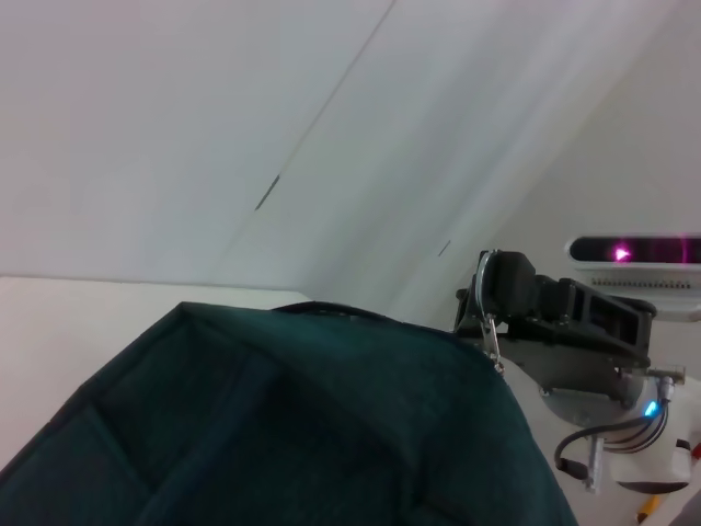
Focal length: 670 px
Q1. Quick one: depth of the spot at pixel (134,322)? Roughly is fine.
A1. It's roughly 56 centimetres from the lens.

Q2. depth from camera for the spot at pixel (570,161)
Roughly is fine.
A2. It's about 159 centimetres away.

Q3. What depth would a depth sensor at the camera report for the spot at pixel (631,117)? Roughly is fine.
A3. The depth is 155 centimetres.

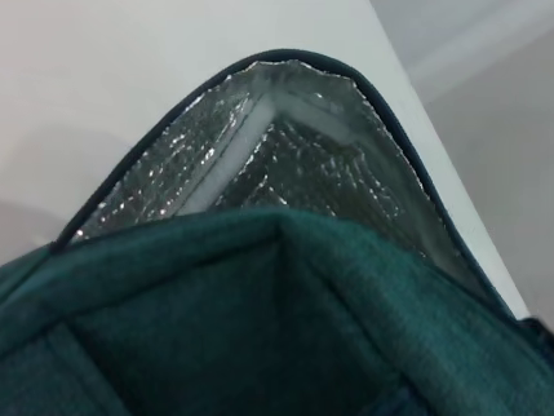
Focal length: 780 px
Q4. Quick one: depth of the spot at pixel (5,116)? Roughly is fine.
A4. It's roughly 36 centimetres from the lens.

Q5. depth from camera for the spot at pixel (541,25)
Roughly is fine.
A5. It's about 141 centimetres away.

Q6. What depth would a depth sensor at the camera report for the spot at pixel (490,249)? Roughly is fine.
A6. The depth is 81 centimetres.

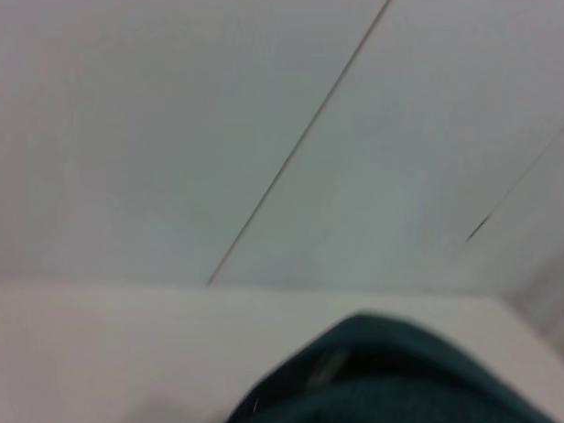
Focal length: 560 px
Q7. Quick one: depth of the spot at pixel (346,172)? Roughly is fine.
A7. It's roughly 51 centimetres from the lens.

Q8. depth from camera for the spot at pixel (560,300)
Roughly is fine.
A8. It's about 113 centimetres away.

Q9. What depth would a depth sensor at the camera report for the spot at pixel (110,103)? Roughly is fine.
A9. The depth is 35 centimetres.

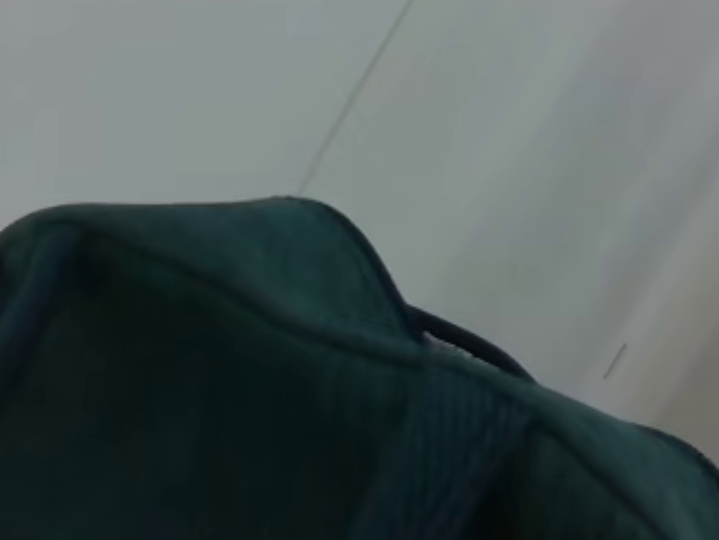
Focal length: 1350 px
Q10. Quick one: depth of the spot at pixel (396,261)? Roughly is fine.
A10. It's roughly 83 centimetres from the lens.

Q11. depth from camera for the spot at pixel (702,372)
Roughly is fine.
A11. It's about 162 centimetres away.

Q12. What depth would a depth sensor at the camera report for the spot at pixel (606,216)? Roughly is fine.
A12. The depth is 109 centimetres.

